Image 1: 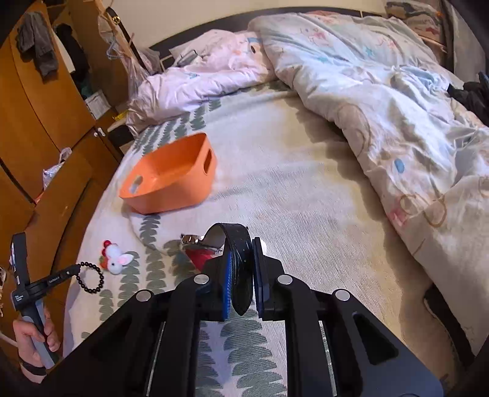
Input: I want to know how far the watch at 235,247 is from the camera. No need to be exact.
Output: 11 centimeters
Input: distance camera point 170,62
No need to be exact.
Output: 105 centimeters
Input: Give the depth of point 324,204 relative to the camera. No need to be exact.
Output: 24 centimeters
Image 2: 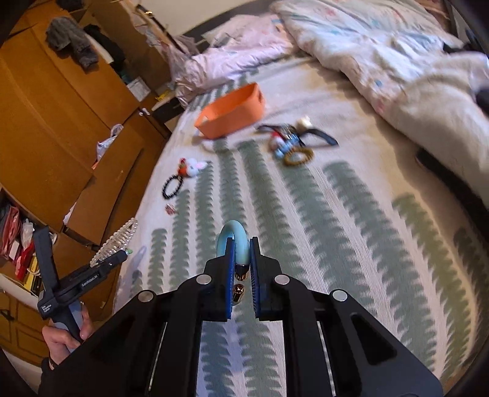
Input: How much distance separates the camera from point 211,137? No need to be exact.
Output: 51 centimeters
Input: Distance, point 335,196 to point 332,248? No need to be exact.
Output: 8 centimeters
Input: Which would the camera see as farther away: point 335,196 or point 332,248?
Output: Point 335,196
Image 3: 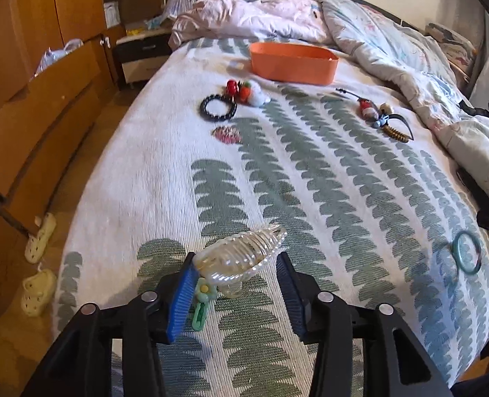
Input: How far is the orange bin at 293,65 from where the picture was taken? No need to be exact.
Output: 36 centimeters
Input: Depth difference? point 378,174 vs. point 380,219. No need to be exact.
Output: 4 centimeters
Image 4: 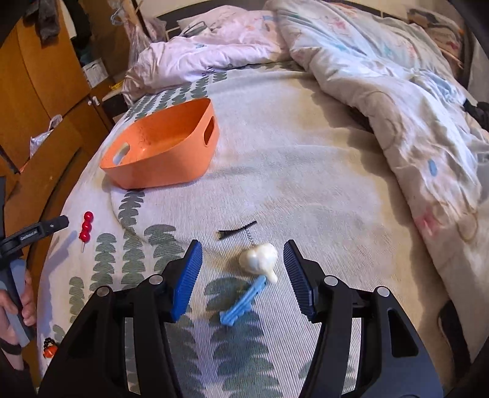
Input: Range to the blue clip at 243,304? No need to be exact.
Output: 14 centimeters
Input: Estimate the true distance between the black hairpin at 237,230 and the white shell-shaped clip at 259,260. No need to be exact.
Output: 4 centimeters
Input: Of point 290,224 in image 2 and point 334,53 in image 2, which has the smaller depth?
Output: Point 290,224 in image 2
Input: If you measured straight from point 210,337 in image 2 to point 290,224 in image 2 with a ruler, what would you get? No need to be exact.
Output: 20 centimeters
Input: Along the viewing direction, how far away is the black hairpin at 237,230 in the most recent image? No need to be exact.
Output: 18 centimeters
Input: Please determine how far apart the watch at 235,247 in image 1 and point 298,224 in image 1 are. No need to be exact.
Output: 15 centimeters
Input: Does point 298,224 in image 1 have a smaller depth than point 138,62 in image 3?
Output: Yes
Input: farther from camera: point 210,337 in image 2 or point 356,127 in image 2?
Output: Point 356,127 in image 2
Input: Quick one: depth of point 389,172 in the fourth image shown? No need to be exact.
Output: 20 centimeters
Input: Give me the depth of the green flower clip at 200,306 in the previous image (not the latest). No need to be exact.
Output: 13 centimeters
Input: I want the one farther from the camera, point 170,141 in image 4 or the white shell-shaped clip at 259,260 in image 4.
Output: Point 170,141 in image 4
